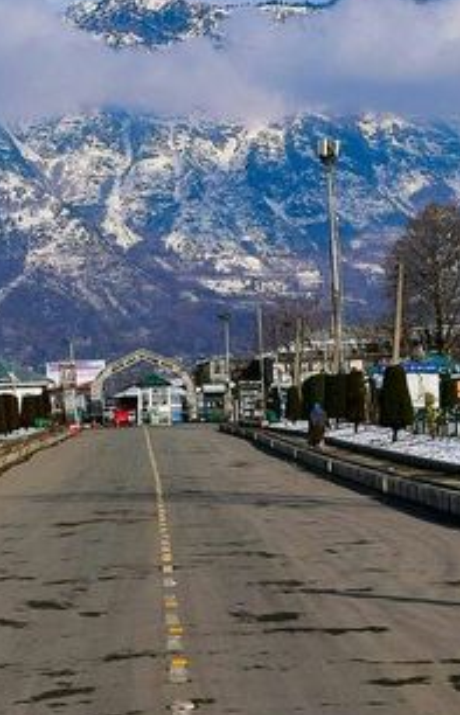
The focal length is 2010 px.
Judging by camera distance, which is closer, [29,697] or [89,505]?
[29,697]

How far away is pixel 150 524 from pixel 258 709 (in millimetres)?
23696

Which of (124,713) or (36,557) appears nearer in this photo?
(124,713)

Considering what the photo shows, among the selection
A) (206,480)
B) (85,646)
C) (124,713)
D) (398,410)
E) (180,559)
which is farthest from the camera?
(398,410)

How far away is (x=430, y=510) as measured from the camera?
4142 centimetres

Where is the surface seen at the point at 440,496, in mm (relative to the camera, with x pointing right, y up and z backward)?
(4187, -2763, -40525)

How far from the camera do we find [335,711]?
45.7ft

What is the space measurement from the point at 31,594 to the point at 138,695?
9.07 m

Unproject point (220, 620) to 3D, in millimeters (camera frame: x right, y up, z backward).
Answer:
(-96, -2602, -20163)

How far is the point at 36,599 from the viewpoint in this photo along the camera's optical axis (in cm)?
2327

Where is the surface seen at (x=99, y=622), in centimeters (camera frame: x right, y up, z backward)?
(-131, -265, -2033)

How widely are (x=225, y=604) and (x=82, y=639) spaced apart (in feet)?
10.5

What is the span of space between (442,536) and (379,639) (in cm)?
1515

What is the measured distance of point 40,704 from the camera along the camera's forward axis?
14.7 metres

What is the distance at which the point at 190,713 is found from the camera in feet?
45.9

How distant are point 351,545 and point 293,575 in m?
5.64

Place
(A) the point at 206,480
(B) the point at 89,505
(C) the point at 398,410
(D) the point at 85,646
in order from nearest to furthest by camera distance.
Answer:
(D) the point at 85,646, (B) the point at 89,505, (A) the point at 206,480, (C) the point at 398,410

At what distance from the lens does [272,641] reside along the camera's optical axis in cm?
1823

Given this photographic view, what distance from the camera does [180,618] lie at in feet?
67.2

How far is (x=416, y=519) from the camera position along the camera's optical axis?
38.6m

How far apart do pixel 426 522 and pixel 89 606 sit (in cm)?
1648

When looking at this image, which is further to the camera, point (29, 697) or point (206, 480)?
point (206, 480)

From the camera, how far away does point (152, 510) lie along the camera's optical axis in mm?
42780
